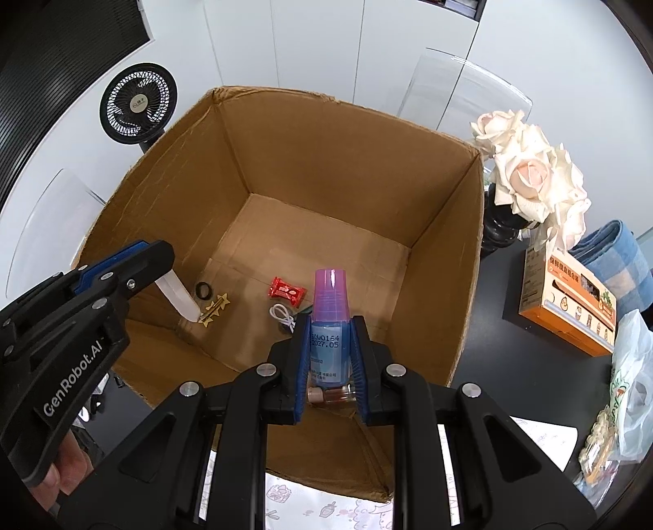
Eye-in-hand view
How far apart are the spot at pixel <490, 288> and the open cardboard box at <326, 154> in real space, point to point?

33.8 cm

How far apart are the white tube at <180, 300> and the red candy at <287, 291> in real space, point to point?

19.5 cm

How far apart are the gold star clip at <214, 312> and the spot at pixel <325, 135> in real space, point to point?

27.1 cm

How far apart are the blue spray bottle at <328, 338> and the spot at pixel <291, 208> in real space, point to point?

30.9 cm

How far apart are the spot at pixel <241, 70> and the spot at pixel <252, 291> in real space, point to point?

135.3 cm

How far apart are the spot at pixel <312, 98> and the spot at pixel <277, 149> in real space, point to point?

9.4 cm

